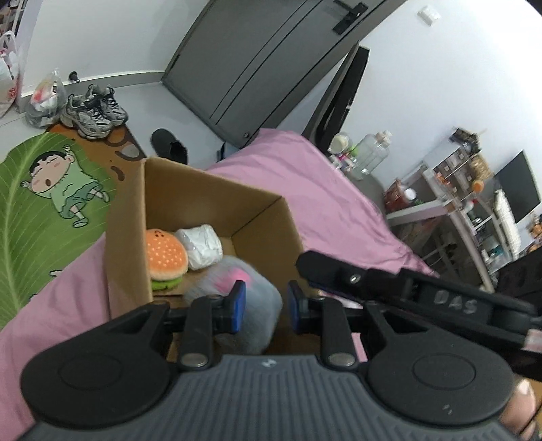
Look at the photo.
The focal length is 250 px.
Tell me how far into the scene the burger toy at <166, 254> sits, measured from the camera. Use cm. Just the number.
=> 20.2
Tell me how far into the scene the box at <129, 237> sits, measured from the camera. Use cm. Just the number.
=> 14.8
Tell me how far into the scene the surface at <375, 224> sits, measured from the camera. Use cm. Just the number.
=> 64.9
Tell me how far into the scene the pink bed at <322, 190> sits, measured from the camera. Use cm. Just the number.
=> 55.7
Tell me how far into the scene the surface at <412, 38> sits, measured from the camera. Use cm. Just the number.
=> 76.3
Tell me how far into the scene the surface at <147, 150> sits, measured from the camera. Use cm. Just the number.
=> 94.5
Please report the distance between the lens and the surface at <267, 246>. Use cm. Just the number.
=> 27.7
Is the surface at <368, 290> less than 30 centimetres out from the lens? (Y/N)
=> Y
